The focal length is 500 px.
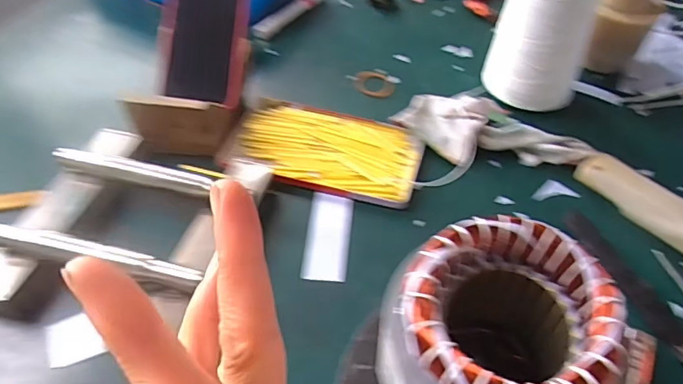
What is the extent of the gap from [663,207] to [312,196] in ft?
1.17

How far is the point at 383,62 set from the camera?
2.207 ft

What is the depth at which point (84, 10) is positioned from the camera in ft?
2.54

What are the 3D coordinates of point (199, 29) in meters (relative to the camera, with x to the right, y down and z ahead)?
(-0.152, -0.177, 0.580)

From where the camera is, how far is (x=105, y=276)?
13.1 centimetres

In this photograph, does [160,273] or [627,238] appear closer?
[160,273]

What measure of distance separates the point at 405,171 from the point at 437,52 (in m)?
0.24

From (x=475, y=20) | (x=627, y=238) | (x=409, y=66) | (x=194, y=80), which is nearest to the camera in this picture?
(x=627, y=238)

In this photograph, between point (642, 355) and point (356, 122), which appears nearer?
point (642, 355)

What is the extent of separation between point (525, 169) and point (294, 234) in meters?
0.27

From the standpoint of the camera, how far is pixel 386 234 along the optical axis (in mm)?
491

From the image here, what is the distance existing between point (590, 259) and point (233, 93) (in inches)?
16.71

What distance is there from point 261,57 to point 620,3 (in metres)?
0.46

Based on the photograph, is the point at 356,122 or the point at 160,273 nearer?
the point at 160,273

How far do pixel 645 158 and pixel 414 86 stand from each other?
0.38 m

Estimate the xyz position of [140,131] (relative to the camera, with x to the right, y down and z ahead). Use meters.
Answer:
(-0.196, -0.059, 0.529)

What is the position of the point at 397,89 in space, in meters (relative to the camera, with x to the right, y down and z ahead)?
(0.072, -0.129, 0.629)

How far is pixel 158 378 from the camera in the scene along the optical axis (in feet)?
0.41

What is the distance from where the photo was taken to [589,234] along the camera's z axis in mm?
463

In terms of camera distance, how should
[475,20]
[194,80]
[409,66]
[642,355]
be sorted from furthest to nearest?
1. [475,20]
2. [409,66]
3. [194,80]
4. [642,355]

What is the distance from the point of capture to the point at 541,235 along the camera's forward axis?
30.2cm

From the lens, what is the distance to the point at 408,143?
55.6 cm

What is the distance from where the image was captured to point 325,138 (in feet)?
1.86
